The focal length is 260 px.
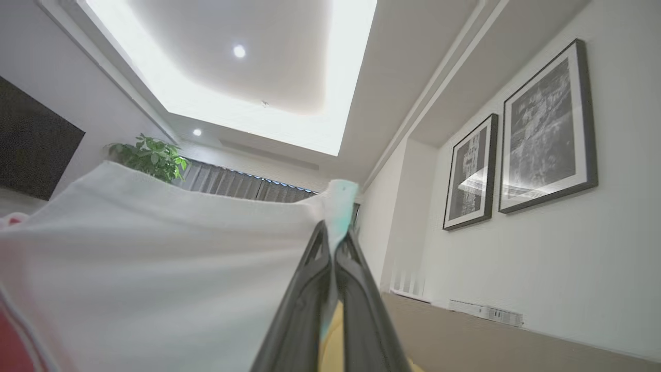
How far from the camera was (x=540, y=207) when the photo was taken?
95.7 centimetres

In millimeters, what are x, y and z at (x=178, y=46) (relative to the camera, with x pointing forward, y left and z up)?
(2316, 1423, 1499)

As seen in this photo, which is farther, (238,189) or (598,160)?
(238,189)

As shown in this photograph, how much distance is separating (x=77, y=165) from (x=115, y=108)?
2.631 feet

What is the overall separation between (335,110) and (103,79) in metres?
2.496

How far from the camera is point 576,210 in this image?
803 mm

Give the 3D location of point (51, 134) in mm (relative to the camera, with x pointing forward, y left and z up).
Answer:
(2100, 2436, 641)

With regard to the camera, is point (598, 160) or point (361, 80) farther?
point (361, 80)

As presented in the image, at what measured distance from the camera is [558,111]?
3.119 ft

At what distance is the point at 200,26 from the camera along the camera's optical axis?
205.6cm

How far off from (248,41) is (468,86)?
1735 mm

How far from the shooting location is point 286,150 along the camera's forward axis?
11.725ft

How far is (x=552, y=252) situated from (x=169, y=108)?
3.965m

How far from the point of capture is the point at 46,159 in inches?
81.66

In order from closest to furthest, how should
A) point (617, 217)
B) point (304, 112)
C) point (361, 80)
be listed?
point (617, 217) → point (361, 80) → point (304, 112)

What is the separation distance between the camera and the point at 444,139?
2057 millimetres

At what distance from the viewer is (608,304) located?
0.633 m

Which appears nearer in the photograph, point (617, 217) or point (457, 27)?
point (617, 217)

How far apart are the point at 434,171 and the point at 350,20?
1264 millimetres

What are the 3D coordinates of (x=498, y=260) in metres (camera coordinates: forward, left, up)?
(1.102, -0.731, -0.230)

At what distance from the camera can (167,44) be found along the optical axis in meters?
2.315

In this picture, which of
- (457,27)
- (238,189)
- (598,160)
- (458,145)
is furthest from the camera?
(238,189)

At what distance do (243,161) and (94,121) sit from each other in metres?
1.796
